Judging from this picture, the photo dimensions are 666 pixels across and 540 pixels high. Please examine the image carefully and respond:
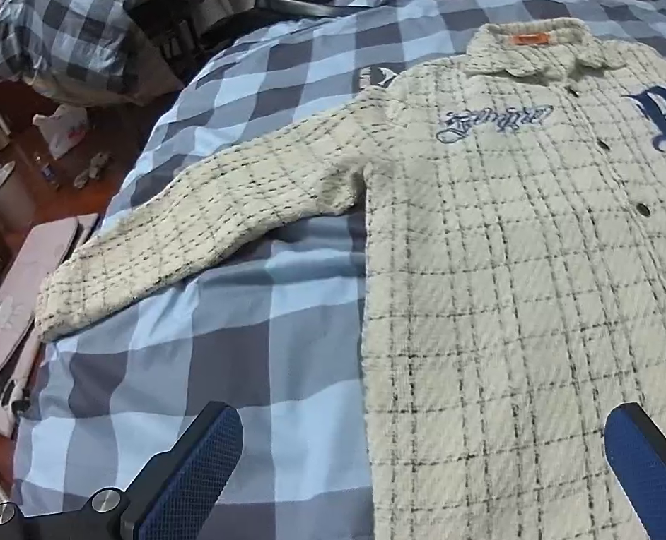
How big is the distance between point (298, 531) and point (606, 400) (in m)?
0.225

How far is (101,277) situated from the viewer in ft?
1.521

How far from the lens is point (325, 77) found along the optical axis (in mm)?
629

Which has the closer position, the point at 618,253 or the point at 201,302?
the point at 618,253

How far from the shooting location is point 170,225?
485 mm

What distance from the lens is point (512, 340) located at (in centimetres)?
28.2

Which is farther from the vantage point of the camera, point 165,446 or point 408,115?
point 408,115

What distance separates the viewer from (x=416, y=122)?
1.533ft

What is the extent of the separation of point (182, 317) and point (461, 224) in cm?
26.9

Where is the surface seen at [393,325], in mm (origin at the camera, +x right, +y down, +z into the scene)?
(43, 39, 308)

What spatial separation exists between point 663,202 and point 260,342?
1.233 ft

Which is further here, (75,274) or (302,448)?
(75,274)

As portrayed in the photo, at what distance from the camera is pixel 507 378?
10.50 inches

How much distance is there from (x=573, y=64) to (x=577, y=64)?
20mm

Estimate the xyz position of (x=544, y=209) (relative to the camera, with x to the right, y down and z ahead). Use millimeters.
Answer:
(179, -53, 338)

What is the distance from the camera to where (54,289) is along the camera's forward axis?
0.444 m

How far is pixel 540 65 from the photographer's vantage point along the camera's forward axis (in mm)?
484

